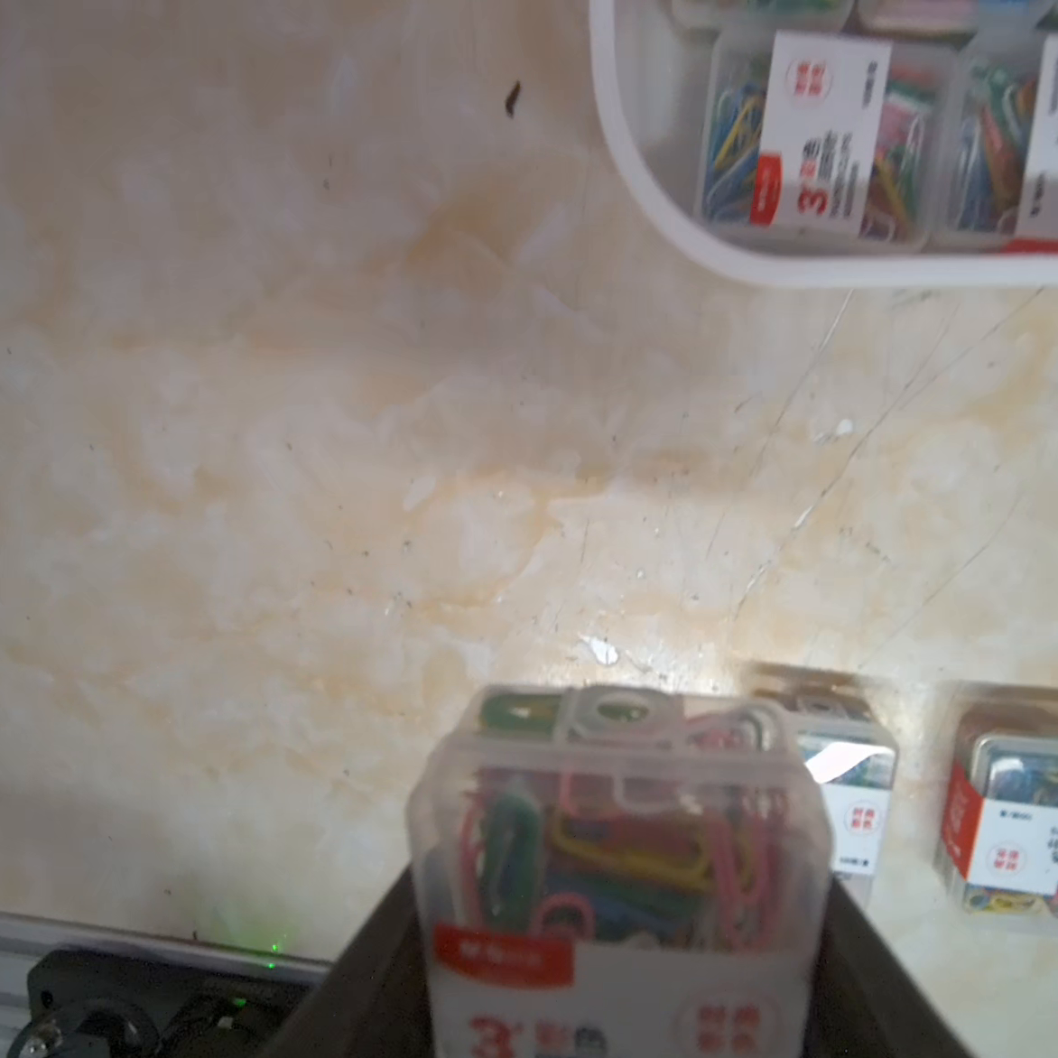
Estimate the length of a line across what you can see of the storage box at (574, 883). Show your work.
True span ≈ 5.2 cm
Edges: (415, 883), (827, 884)
Span in the image = √((827 − 415)² + (884 − 883)²) = 412 px
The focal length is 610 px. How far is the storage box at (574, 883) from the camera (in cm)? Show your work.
Distance = focal length × true span ÷ span in the image = 610 × 5.2 ÷ 412 = 7.7 cm
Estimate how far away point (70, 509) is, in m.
0.242
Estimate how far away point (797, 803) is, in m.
0.076
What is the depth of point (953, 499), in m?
0.218
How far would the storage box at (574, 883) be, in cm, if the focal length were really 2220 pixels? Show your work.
Distance = focal length × true span ÷ span in the image = 2220 × 5.2 ÷ 412 = 28.0 cm
